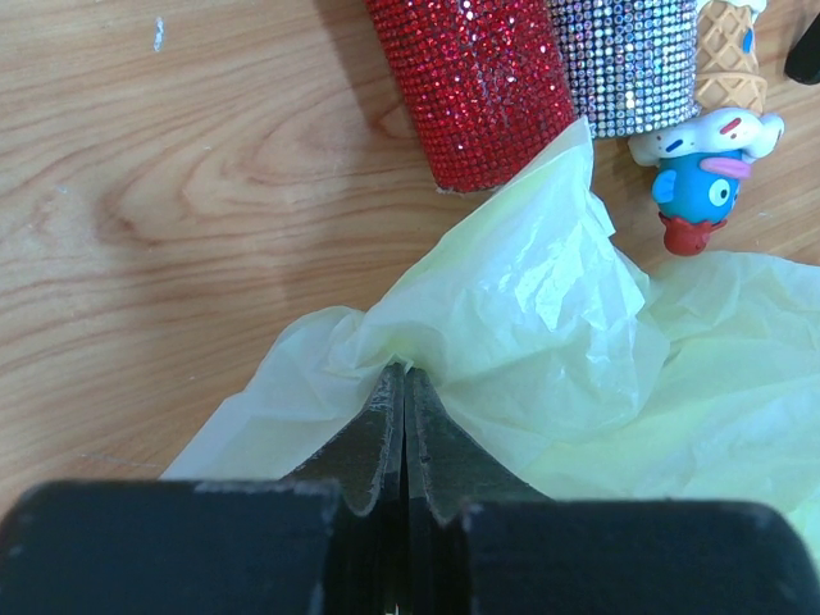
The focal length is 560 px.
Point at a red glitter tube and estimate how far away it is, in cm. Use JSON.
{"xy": [469, 48], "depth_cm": 12.1}
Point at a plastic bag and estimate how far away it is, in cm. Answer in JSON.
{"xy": [729, 378], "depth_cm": 18.3}
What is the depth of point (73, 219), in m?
0.131
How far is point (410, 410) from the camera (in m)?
0.111
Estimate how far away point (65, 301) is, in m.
0.135
